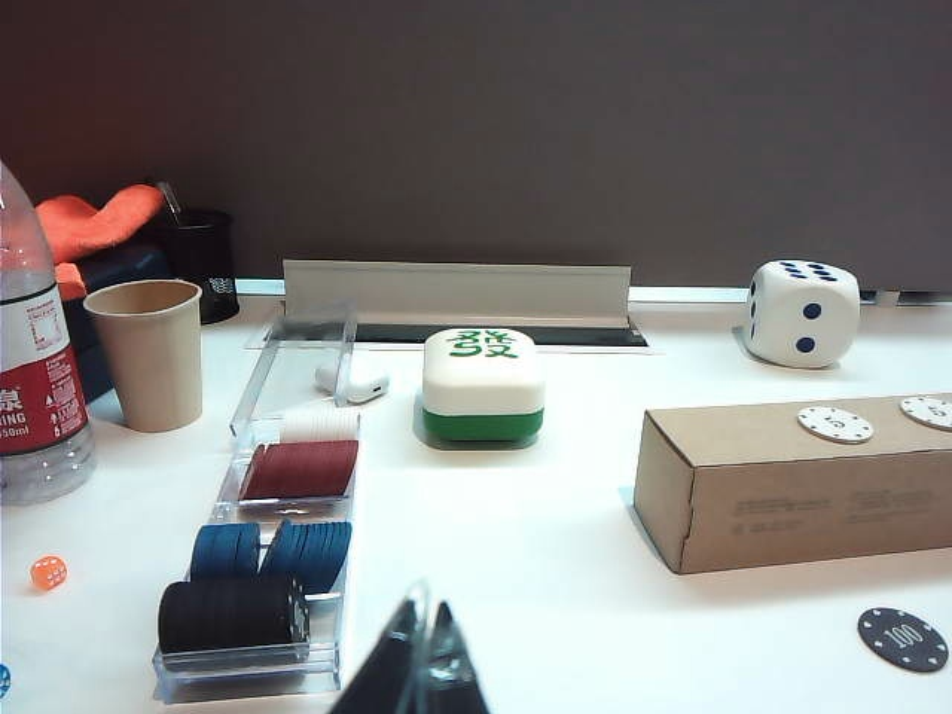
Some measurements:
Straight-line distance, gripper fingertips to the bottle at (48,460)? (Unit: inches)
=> It's 15.6 inches.
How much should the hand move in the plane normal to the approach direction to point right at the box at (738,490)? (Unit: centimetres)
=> Shift 13.7 centimetres right and 15.0 centimetres down.
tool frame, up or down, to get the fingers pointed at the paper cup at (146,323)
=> Move the gripper down.
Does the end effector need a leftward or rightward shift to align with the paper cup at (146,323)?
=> Easy: left.
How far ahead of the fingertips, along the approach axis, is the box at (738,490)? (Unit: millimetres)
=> 211 millimetres from the fingertips.
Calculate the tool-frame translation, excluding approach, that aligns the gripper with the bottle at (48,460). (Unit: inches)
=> Shift 10.0 inches left and 6.6 inches down.
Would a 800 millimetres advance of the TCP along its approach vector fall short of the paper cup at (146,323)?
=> no
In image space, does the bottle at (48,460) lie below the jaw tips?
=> No.
